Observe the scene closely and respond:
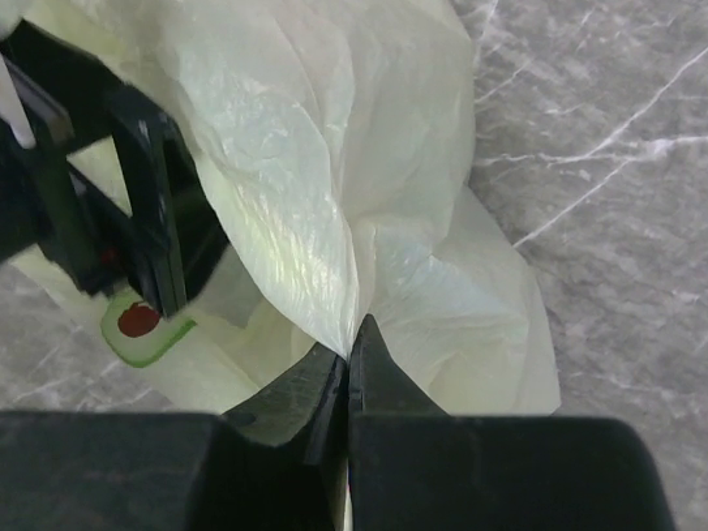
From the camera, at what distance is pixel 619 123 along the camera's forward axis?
34.6cm

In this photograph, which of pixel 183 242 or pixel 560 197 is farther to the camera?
pixel 560 197

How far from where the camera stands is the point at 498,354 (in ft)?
0.816

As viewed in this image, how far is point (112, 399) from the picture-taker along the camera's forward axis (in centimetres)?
35.9

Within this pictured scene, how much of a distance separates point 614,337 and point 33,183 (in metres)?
0.330

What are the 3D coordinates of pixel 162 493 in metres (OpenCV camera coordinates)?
(-0.012, 0.014, 0.031)

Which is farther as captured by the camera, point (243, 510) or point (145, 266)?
point (145, 266)

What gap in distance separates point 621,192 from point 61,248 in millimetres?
330

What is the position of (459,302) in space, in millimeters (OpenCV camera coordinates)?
(49, 17, 237)

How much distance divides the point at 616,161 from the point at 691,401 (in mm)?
167

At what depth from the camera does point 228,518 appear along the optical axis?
3.7cm

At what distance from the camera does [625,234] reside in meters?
0.339

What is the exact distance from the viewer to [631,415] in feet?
1.073

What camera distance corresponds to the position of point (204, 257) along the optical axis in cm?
22.1

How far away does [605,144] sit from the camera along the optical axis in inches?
13.62

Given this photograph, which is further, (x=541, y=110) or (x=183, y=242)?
(x=541, y=110)

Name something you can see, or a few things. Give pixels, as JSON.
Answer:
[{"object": "bag", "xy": [337, 212]}]

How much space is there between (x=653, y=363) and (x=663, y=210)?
103 millimetres
